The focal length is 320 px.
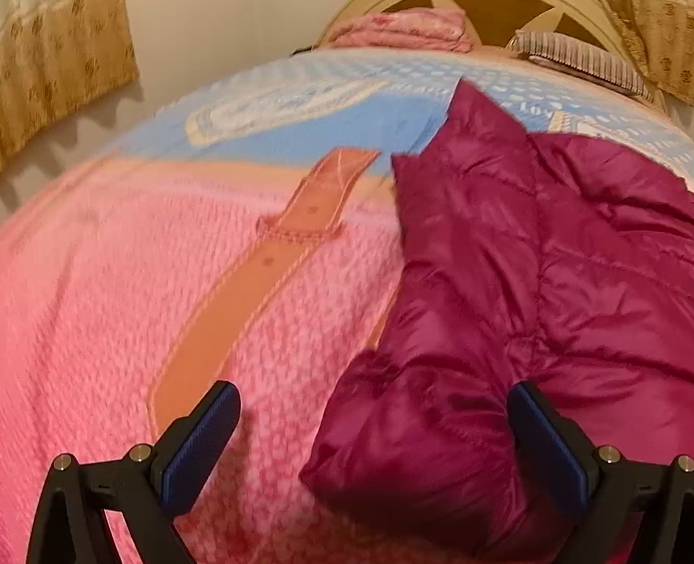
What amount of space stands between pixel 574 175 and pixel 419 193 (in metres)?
0.116

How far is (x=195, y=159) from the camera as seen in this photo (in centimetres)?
31.5

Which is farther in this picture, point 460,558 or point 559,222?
point 559,222

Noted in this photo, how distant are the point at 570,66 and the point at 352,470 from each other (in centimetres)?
140.7

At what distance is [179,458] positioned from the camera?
0.064 meters

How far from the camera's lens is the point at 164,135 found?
41.6cm

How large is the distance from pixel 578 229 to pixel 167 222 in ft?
0.922

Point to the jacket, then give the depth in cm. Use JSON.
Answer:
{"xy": [553, 296], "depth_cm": 11.6}

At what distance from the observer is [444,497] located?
0.068m

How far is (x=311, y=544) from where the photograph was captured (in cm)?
8.2

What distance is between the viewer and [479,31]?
1.100m

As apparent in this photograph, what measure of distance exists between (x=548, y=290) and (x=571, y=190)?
3.63 inches

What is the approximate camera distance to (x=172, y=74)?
1.234m

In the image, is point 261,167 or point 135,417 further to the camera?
point 261,167

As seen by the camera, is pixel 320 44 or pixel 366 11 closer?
pixel 366 11

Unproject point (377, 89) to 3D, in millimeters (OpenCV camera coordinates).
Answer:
(42, -295, 437)

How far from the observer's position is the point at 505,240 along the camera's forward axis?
0.129 m

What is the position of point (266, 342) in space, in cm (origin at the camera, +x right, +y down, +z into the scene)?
(-3.8, 2.8, 14.7)

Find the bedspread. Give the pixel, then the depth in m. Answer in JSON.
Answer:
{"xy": [132, 323], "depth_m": 0.160}
